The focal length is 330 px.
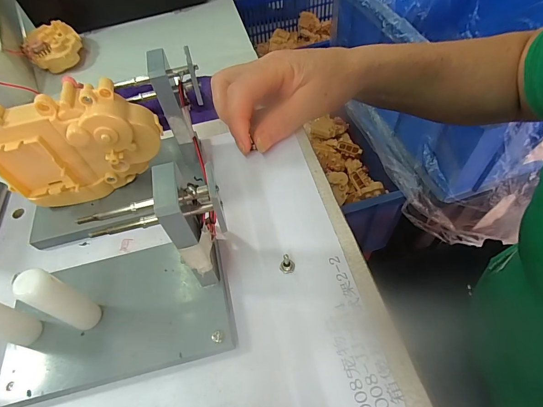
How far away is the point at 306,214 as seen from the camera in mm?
218

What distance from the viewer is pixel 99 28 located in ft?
1.749

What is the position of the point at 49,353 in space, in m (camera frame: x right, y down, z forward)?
(-0.117, 0.079, 0.170)

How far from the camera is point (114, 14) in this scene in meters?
0.524

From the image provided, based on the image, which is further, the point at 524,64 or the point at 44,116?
the point at 524,64

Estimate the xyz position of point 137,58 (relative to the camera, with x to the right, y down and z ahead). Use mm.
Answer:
(-199, -217, 490)

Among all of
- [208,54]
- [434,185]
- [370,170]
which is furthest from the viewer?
[370,170]

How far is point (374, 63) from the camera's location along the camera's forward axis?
281 millimetres

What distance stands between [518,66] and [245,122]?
268 mm

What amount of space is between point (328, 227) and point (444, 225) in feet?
1.817

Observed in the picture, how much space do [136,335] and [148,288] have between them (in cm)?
2.5

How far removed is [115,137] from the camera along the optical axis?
0.186 metres

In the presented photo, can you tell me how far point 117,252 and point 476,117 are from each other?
371 millimetres

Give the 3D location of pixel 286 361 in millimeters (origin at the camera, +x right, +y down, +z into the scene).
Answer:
(8, 81, 167)

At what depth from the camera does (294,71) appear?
9.90 inches

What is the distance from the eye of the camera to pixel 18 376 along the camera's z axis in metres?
0.164

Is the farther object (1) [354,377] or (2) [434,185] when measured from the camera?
(2) [434,185]

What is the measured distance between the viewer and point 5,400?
0.157 meters

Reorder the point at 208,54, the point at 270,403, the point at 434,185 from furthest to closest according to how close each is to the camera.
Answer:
the point at 434,185 → the point at 208,54 → the point at 270,403

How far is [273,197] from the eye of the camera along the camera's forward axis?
0.231 metres

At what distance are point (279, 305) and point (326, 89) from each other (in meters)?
0.171

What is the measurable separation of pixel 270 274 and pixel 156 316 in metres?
0.067
